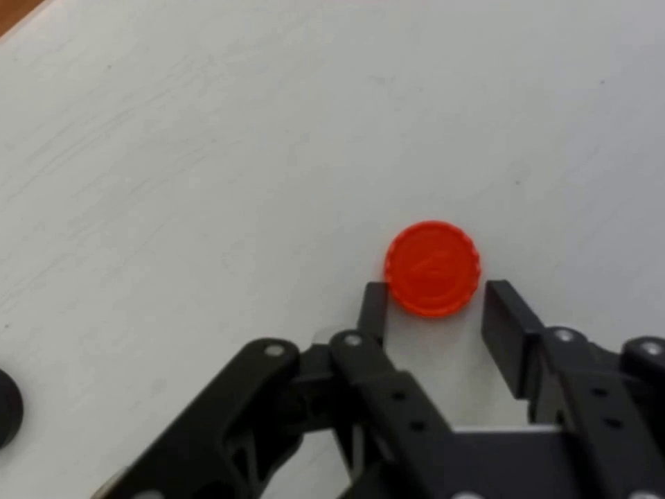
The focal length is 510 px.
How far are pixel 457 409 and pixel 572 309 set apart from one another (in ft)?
0.171

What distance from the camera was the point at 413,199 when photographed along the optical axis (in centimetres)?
16.9

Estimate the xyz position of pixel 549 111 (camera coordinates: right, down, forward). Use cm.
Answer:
(7.3, -4.6, 16.9)

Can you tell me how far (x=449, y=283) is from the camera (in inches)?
6.51

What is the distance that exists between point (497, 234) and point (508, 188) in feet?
0.053

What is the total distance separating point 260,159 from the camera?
6.61 inches

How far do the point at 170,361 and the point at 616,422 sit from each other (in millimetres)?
131

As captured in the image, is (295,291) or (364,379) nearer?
(364,379)

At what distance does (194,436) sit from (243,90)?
0.373ft

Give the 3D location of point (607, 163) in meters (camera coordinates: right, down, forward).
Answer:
(0.094, -0.029, 0.170)

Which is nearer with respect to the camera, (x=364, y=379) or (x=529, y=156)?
(x=364, y=379)

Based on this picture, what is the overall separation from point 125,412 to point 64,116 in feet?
0.321

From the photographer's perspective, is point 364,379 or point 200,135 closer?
point 364,379

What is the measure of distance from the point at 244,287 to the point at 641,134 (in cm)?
14.4

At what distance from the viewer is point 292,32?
0.548ft

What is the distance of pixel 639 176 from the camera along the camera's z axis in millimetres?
171

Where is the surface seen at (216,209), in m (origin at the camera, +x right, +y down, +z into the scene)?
(-0.038, -0.013, 0.168)

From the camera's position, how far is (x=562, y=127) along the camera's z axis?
17.0cm

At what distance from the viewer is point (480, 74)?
0.168m

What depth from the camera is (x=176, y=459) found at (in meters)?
0.087

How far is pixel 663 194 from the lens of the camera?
171mm
